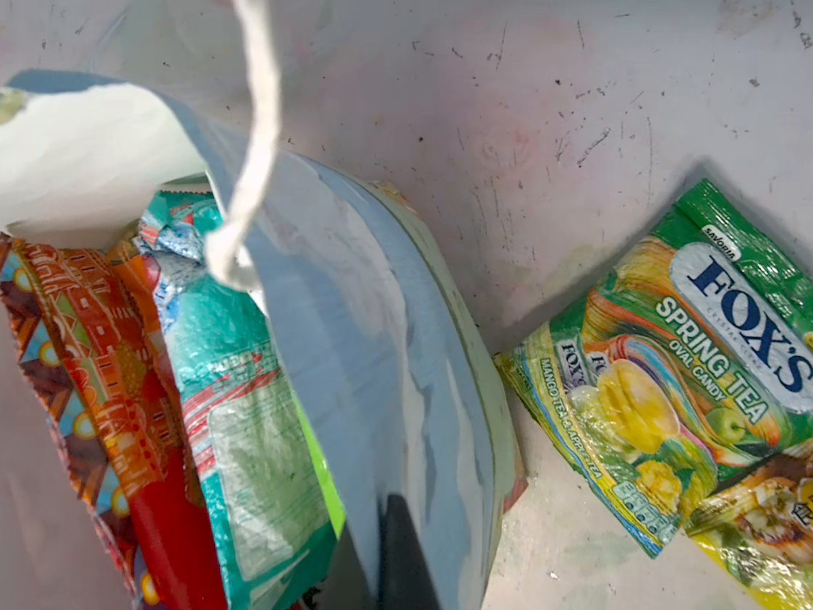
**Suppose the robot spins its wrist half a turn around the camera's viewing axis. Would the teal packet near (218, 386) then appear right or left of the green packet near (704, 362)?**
Right

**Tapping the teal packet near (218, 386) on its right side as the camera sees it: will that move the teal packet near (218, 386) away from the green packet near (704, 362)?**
Yes

